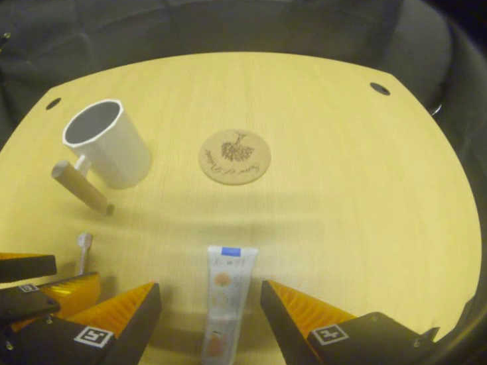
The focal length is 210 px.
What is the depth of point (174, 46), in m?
0.48
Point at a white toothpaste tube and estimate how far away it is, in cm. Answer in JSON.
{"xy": [228, 261], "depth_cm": 17.7}
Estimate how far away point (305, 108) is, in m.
0.30
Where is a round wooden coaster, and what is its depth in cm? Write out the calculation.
Pixel: (234, 156)
Edge pixels: (198, 156), (270, 156)
Size in the image = 270 − 198 = 72 px
Actual size ≈ 8.7 cm
Depth = focal length × actual size / size in the image = 210 × 8.7 / 72 = 25.4 cm
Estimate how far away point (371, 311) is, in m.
0.14
